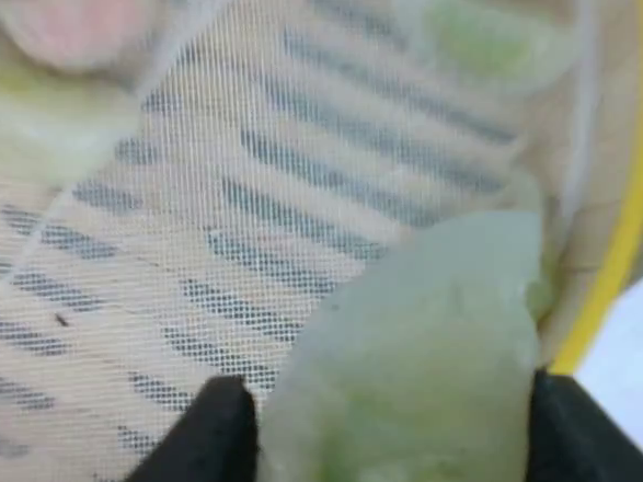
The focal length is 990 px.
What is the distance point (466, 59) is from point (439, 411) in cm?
14.6

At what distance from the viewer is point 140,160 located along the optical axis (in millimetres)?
250

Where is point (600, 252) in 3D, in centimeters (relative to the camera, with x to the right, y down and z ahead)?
(6.7, 0.3, 23.5)

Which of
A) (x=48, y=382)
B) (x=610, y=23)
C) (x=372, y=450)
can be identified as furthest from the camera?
(x=48, y=382)

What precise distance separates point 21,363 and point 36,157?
5.4 centimetres

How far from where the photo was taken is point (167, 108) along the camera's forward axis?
24.9 cm

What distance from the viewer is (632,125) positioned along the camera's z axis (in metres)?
0.24

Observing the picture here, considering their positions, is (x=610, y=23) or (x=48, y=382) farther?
(x=48, y=382)

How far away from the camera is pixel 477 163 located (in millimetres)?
254

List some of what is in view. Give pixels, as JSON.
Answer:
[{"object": "pale green dumpling", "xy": [418, 312]}]

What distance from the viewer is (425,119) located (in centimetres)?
25.3

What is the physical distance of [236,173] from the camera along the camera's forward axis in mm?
252

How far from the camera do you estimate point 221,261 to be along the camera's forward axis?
255mm

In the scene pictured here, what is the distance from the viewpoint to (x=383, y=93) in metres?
0.25

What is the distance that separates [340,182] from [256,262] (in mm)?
30

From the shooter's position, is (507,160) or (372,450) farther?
(507,160)

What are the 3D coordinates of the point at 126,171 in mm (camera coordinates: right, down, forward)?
(-49, -18, 250)

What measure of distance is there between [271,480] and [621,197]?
0.474 feet
